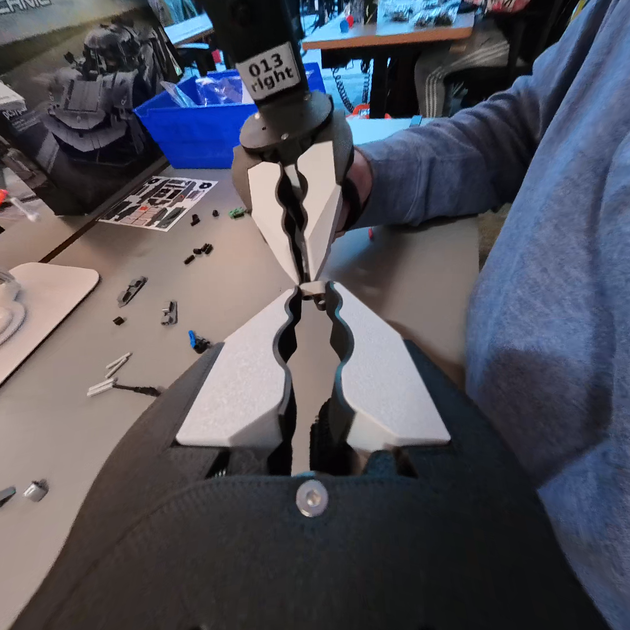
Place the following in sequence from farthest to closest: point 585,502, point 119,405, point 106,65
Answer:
point 106,65 → point 119,405 → point 585,502

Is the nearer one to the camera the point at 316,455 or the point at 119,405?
the point at 316,455

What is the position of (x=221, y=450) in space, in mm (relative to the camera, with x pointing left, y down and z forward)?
(22, 32, 61)

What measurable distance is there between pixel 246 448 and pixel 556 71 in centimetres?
36.7

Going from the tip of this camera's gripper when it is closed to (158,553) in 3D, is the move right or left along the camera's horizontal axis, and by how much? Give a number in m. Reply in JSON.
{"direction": "left", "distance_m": 0.025}

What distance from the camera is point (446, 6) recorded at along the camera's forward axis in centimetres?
122.2

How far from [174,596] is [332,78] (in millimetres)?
3727

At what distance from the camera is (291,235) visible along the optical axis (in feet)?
0.546

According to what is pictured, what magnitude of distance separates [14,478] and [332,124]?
1.226 ft

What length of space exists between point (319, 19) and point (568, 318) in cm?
630.5

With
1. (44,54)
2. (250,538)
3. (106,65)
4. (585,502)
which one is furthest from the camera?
(106,65)

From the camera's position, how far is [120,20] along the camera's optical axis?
465 millimetres

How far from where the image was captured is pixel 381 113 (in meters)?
1.435

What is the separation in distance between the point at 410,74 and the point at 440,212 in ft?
6.277

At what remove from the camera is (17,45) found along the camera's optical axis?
355 mm

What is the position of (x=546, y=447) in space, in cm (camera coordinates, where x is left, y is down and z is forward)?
(-12.0, 6.9, 13.7)

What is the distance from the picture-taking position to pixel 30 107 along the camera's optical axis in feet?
1.233

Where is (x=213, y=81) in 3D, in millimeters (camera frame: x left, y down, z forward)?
(210, -486, 549)

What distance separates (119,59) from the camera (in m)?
0.474

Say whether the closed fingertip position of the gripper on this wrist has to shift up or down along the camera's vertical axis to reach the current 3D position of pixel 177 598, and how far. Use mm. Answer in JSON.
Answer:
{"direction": "down", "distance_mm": 57}

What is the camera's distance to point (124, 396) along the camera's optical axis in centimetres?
24.9

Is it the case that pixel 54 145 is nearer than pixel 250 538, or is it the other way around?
pixel 250 538

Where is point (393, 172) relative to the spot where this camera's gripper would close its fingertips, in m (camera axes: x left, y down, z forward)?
(-0.081, -0.132, 0.122)

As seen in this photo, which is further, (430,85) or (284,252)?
(430,85)

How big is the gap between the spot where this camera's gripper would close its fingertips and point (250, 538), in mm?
120

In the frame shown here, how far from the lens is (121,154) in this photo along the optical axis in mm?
506

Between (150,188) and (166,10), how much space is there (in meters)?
4.910
